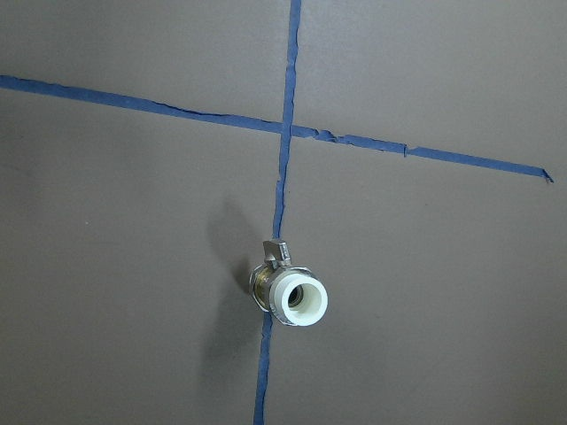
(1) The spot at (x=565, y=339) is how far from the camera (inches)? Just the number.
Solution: 18.4
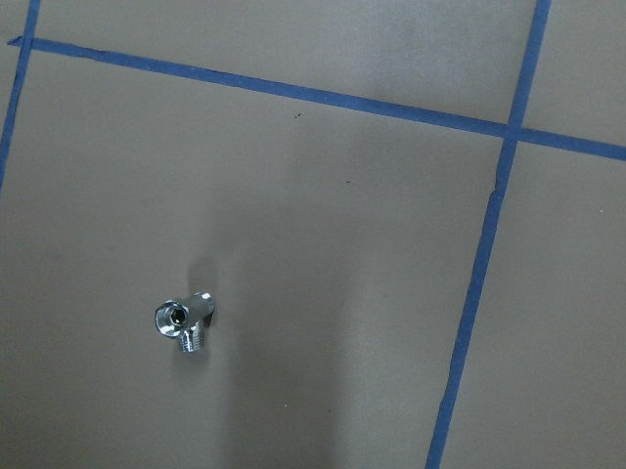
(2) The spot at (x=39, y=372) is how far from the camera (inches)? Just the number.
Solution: 15.0
